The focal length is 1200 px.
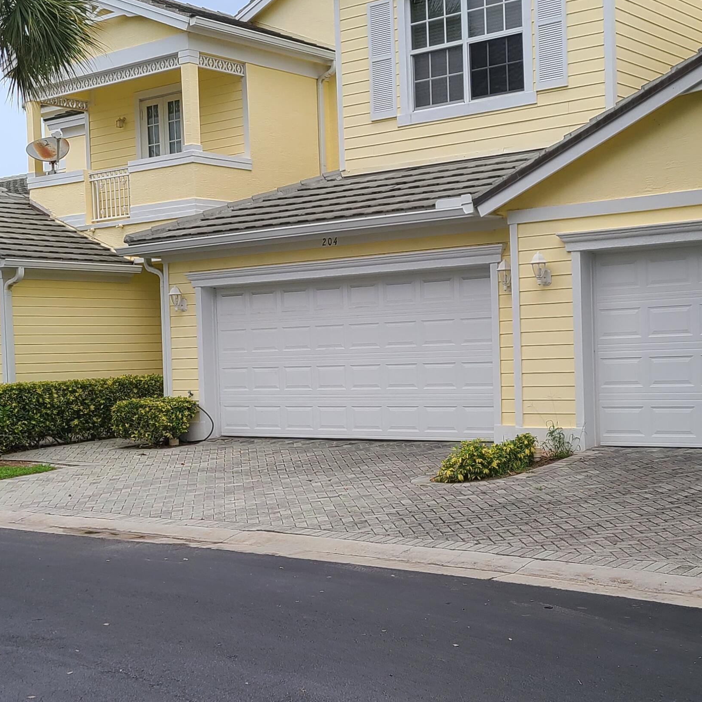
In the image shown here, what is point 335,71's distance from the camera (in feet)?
71.3

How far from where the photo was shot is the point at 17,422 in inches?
735

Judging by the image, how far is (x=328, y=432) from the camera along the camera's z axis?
1772 cm

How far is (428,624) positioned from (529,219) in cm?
856

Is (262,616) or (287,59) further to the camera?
(287,59)

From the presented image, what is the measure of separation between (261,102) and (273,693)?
1735 cm

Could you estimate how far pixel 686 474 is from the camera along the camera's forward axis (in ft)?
40.4

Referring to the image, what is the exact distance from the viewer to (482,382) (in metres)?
16.0

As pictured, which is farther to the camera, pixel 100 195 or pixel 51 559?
pixel 100 195

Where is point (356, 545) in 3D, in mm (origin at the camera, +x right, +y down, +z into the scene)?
(51, 1638, 10042)

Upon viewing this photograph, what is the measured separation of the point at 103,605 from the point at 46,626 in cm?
58

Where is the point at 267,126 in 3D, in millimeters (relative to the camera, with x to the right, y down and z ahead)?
(-1506, -4073, 22105)

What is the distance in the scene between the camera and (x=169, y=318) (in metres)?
19.5

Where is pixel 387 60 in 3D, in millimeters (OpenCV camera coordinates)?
(567, -4466, 18637)

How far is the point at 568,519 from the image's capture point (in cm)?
1066

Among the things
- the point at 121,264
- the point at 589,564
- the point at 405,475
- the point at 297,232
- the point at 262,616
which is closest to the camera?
the point at 262,616

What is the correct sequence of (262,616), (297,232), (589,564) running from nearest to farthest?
1. (262,616)
2. (589,564)
3. (297,232)

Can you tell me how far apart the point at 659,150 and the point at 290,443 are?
273 inches

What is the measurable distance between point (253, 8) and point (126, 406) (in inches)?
406

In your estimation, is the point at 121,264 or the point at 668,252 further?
the point at 121,264

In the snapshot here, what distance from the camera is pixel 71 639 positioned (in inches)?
275

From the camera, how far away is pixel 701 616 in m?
7.27

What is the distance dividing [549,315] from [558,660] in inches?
346
